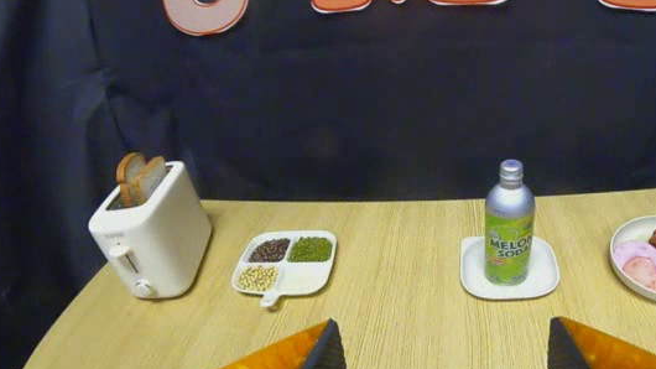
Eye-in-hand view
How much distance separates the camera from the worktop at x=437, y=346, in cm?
42.7 centimetres.

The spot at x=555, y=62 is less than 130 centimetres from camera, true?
Yes.

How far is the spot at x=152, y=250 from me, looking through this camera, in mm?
533 millimetres.

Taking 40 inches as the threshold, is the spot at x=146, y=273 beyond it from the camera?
No.

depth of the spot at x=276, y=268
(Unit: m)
0.595 metres.

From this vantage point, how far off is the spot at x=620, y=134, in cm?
61.3 centimetres.

